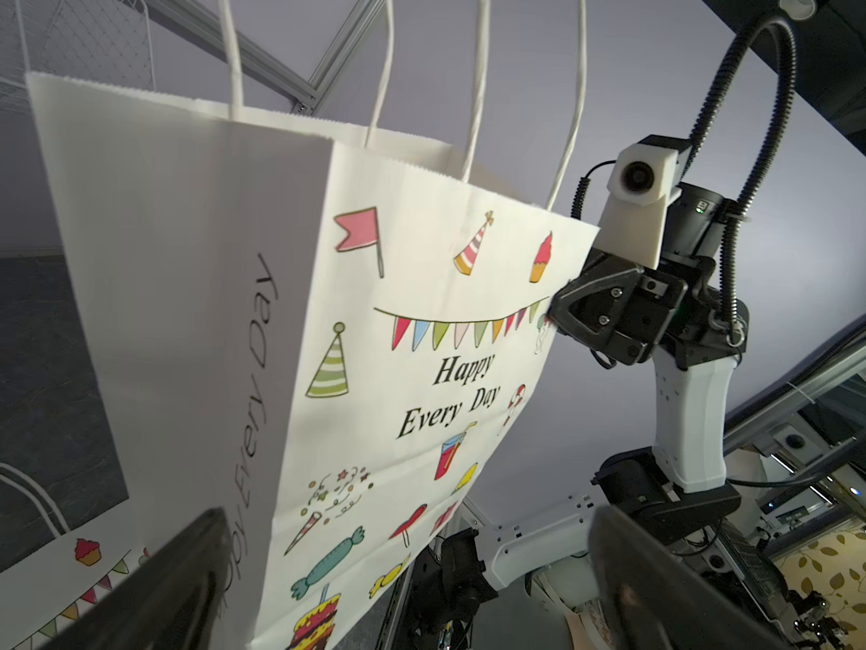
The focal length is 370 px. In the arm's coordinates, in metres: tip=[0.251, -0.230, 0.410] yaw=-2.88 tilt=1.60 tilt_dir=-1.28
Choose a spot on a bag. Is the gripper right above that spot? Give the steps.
Bag: pixel (312, 292)
Where the gripper would land: below the picture
Offset right in the picture ≈ -0.051 m
Offset up in the picture ≈ 0.018 m
Picture right, in the arm's axes = (cos(yaw), sin(yaw)) = (cos(-2.88), sin(-2.88)) = (-0.966, -0.259)
Picture up, in the arm's axes = (-sin(yaw), cos(yaw)) = (0.259, -0.966)
Move = offset right × picture right + offset up × picture up = -0.051 × (-0.966, -0.259) + 0.018 × (0.259, -0.966) = (0.054, -0.004) m
Goal = tip + move = (0.251, -0.230) + (0.054, -0.004) = (0.305, -0.234) m
Distance to move = √(0.054² + (-0.004)²) = 0.054 m
Lined up (within 0.02 m)? 0.054 ≥ 0.02, so no
